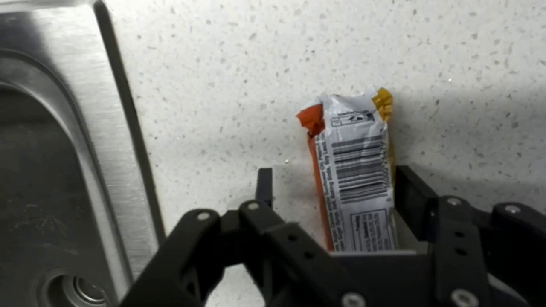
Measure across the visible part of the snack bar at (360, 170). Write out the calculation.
True size ≈ 3.8 cm
Edges: (314, 172), (393, 169)
Size in pixels = sqrt((393 - 314)^2 + (172 - 169)^2) = 79 px
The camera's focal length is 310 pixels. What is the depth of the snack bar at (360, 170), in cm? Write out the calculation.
Distance from the camera = focal length * true size / size in pixels = 310 * 3.8 / 79 = 14.9 cm
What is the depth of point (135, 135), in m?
0.187
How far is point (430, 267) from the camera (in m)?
0.088
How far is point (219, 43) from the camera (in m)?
0.166
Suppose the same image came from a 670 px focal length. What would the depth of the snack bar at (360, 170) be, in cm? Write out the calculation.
Distance from the camera = focal length * true size / size in pixels = 670 * 3.8 / 79 = 32.2 cm
